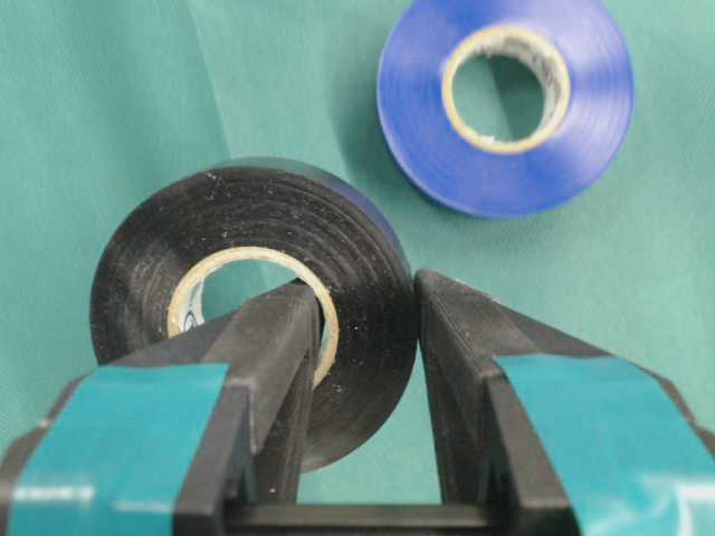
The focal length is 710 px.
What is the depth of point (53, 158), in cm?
22.4
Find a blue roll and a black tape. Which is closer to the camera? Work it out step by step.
Blue roll: at (570, 41), depth ≈ 20.7 cm
Black tape: at (288, 207), depth ≈ 13.6 cm
Compare the depths: 13.6 < 20.7
Closer: black tape
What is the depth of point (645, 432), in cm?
7.3
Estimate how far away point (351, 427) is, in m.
0.149
